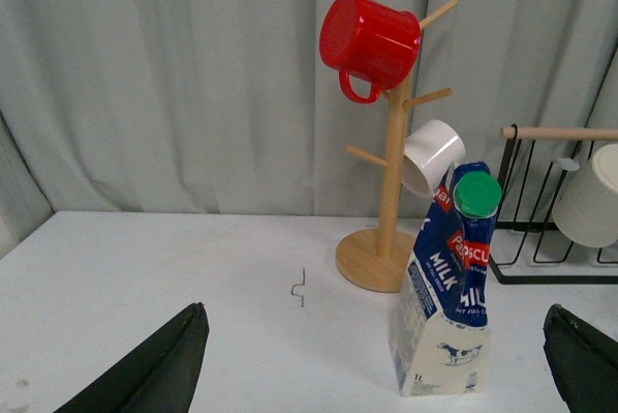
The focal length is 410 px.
Operator: Bucketing x into two bins where bin 0 is the left half, which does the green cap at (479, 194) fall in, column 0 or column 1?
Robot: column 1
Operator: Interpolating halfway from the green cap at (479, 194) toward the cup, is the new point to the left or right of where you started?
Robot: left
